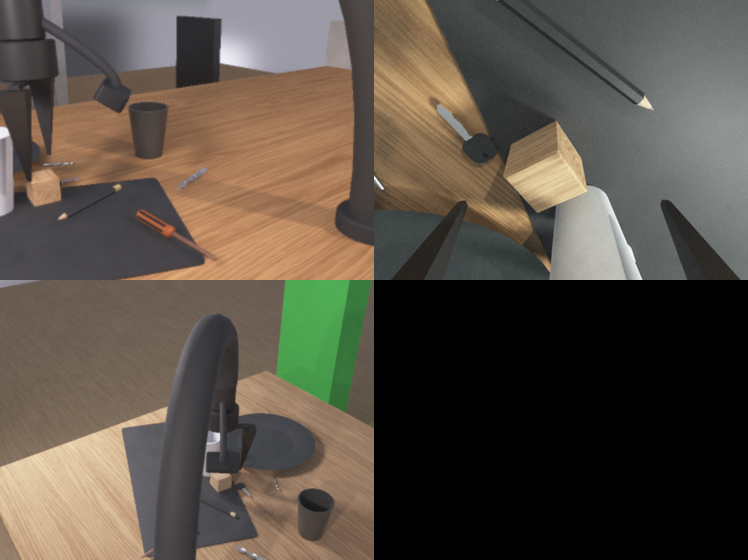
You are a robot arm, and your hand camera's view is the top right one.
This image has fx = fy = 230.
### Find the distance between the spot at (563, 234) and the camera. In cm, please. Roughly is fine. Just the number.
16

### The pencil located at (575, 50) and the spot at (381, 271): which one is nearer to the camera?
pencil located at (575, 50)

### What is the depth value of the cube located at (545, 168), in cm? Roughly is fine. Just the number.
13

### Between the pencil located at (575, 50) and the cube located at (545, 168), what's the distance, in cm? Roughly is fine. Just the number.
7

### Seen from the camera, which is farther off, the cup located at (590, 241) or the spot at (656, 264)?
spot at (656, 264)

